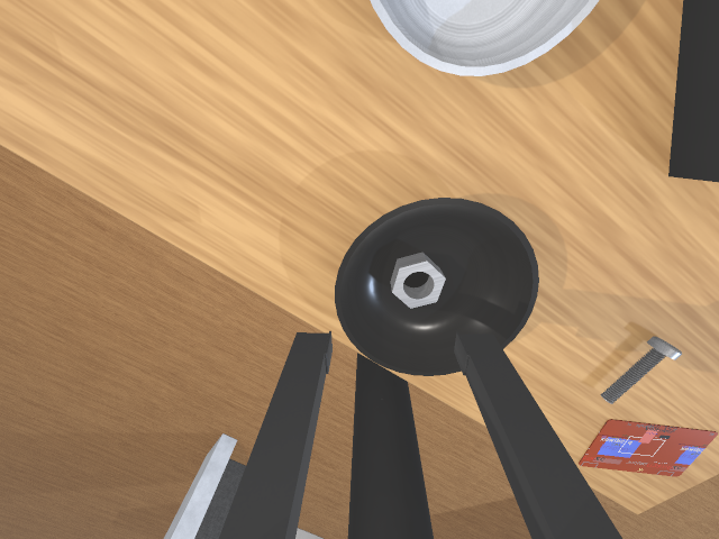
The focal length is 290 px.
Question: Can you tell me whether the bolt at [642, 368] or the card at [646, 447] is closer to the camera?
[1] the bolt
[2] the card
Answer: [1] the bolt

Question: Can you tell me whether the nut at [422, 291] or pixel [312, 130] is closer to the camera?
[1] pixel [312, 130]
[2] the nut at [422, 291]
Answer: [1] pixel [312, 130]

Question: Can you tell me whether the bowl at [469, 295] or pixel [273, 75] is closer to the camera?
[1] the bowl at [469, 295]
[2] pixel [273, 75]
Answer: [2] pixel [273, 75]

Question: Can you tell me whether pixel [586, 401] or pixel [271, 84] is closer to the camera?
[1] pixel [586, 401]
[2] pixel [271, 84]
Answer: [2] pixel [271, 84]

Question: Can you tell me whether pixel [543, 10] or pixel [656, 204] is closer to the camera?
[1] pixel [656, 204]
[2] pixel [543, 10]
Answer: [2] pixel [543, 10]

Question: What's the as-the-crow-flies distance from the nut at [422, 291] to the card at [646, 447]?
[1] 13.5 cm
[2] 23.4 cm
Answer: [2] 23.4 cm

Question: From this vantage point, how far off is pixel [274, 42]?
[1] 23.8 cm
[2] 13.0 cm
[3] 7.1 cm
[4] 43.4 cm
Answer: [2] 13.0 cm

